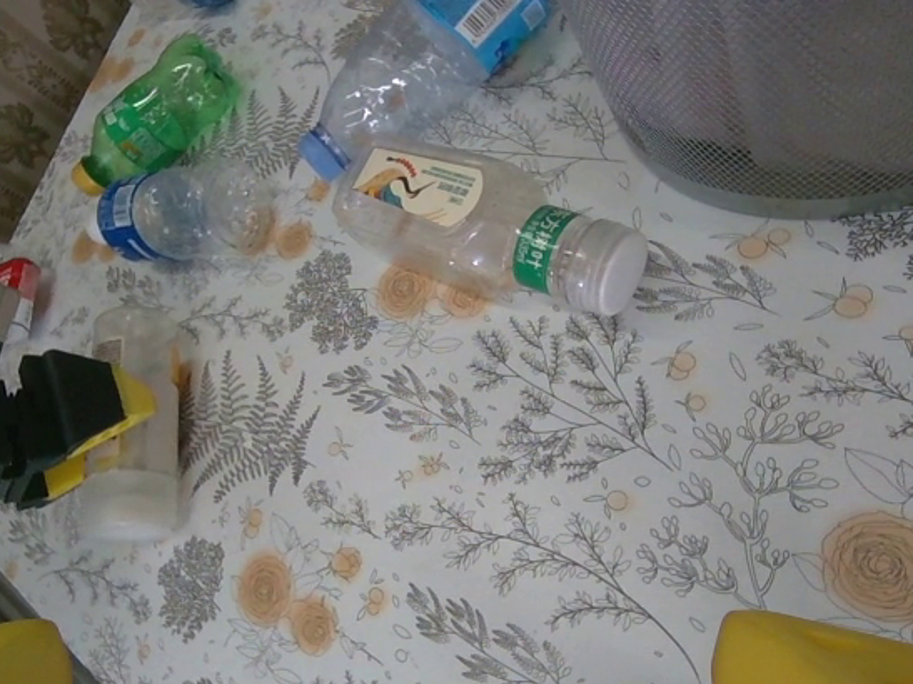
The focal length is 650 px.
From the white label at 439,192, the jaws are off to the left as seen in the photo.
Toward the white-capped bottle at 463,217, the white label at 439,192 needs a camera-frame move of 10 mm right, 15 mm down and 11 mm back.
